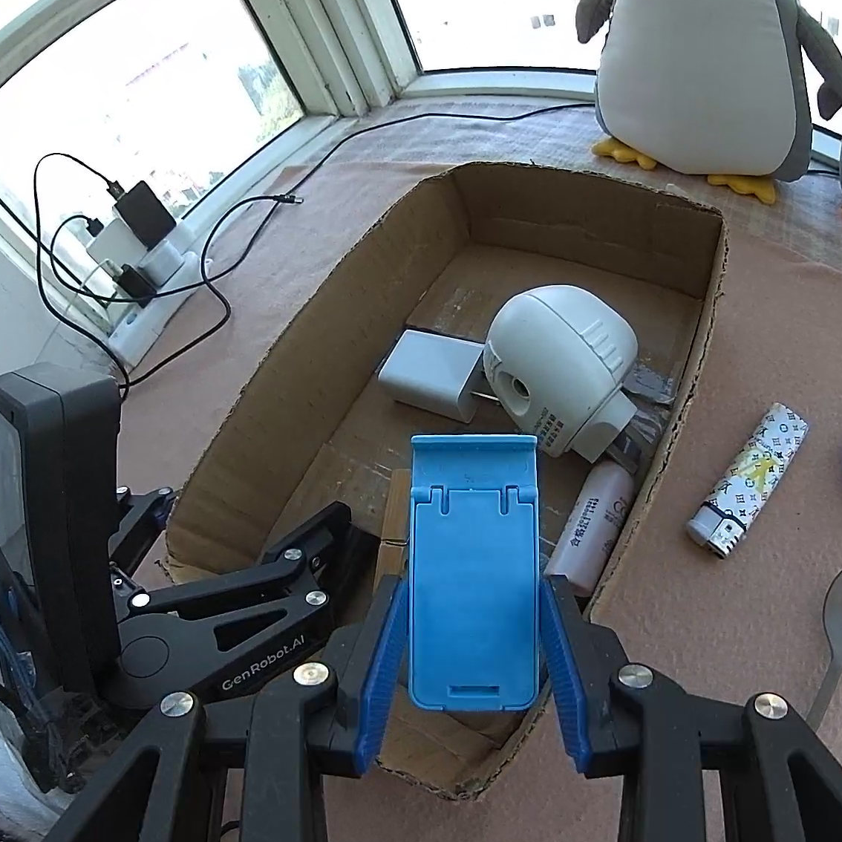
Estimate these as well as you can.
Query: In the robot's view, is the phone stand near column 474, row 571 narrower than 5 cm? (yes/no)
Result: Yes
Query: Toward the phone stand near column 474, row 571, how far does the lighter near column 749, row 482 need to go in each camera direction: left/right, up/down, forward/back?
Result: 11.8 cm to the left / 2.2 cm down / 5.0 cm back
